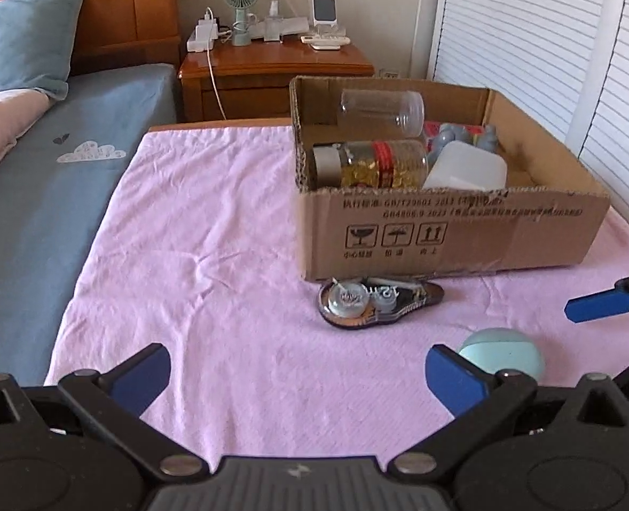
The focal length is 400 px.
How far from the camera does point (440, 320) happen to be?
26.2 cm

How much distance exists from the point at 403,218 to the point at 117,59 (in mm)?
1036

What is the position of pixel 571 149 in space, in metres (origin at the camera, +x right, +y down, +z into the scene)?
(0.506, -0.206, 0.644)

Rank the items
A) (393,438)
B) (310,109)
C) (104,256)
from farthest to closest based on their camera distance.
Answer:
(310,109)
(104,256)
(393,438)

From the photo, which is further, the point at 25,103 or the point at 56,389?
the point at 25,103

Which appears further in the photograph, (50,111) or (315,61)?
(315,61)

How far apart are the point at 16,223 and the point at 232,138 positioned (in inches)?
13.01

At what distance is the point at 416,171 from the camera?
1.000ft

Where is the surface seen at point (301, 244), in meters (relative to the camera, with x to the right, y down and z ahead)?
(-0.008, -0.007, 0.257)

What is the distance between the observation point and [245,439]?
0.20 m

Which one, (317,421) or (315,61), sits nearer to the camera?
(317,421)

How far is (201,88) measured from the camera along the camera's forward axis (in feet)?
2.83

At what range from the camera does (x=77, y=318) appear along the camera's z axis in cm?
24.6

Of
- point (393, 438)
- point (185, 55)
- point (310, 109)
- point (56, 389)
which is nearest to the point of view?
point (56, 389)

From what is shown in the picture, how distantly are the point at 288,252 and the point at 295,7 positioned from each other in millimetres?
1124

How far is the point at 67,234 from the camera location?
16.98 inches

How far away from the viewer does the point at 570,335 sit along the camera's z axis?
25.1 cm

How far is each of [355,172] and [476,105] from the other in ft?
0.85

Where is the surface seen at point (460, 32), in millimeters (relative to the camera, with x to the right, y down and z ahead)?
(460, -693, 1043)

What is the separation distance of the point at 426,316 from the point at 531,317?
86 mm

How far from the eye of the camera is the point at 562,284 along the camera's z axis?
29.0 centimetres

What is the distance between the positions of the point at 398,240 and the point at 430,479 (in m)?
0.21

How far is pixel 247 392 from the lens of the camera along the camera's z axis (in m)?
0.22
